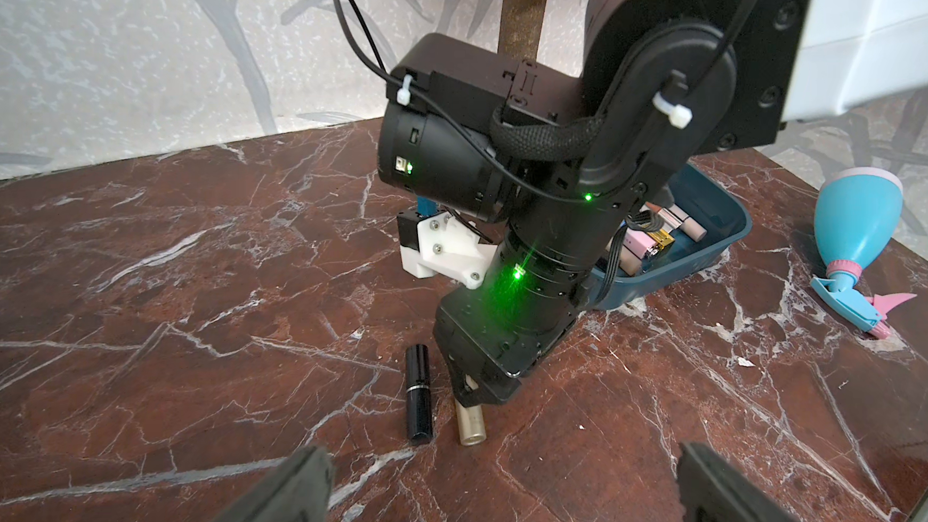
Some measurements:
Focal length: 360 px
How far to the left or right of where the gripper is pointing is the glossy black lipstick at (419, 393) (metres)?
The left/right displacement of the glossy black lipstick at (419, 393) relative to the tool tip is 0.066 m to the left.
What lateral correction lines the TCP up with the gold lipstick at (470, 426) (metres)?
The arm's lateral step to align the jaws with the gold lipstick at (470, 426) is 0.024 m to the left.
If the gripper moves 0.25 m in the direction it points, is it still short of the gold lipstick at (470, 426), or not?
No.
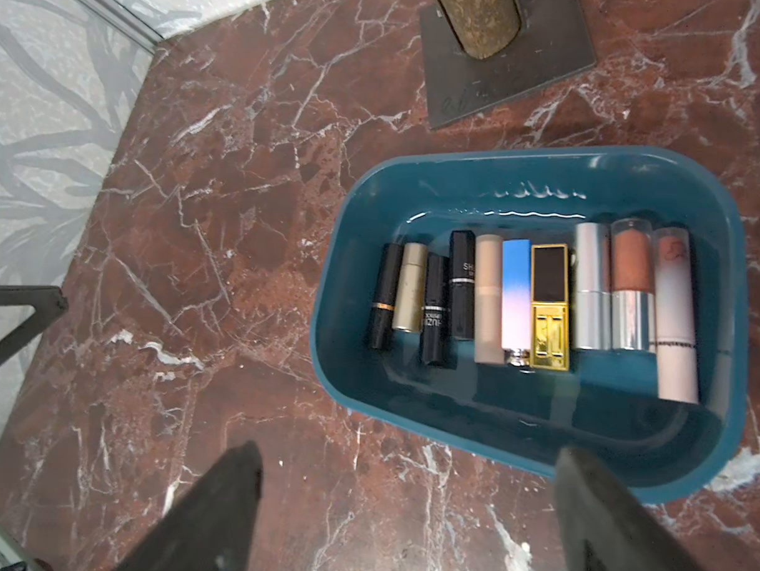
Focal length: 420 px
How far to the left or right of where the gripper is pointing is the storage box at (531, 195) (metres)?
The left/right displacement of the storage box at (531, 195) relative to the tool tip is 0.089 m to the right.
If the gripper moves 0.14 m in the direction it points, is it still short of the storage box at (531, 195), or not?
Yes.
